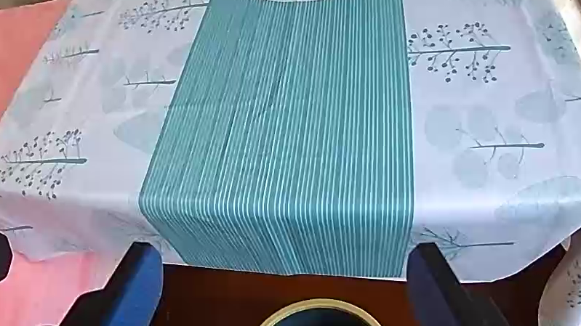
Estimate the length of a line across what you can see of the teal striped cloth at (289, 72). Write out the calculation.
Real size ≈ 22.5 cm
Endpoints: (182, 72), (407, 72)
Apparent size = 407 - 182 = 225 px
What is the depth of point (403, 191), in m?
0.33
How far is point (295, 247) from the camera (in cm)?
37.5
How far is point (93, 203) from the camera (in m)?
0.38
